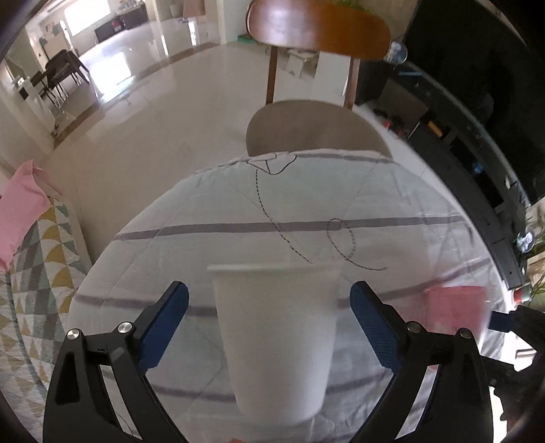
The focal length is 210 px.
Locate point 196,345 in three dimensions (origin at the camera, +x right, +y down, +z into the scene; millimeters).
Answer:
(-50, 84, 123)

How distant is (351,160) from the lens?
7.16 inches

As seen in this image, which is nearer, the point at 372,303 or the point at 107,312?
the point at 372,303

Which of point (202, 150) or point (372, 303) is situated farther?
point (202, 150)

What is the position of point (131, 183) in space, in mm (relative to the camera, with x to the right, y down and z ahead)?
(-783, -240, 1011)

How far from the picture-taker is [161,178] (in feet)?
3.362

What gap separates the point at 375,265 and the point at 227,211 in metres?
0.124

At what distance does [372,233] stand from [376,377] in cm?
12.0

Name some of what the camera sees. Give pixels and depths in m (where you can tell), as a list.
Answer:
- quilt-covered table (391, 211): 0.164 m
- white paper cup (276, 340): 0.108 m
- wooden chair (316, 30)
- pink pillow (20, 211)

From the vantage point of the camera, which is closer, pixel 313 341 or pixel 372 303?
pixel 372 303

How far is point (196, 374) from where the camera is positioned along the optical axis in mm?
115

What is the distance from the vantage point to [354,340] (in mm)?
128

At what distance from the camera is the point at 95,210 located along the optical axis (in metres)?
0.937

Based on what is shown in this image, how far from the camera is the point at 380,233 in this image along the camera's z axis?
157 mm

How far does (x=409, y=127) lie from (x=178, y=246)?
66.78 inches

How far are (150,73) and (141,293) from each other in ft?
8.002

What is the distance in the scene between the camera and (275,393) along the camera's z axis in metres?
0.101

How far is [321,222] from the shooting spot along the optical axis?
159 mm
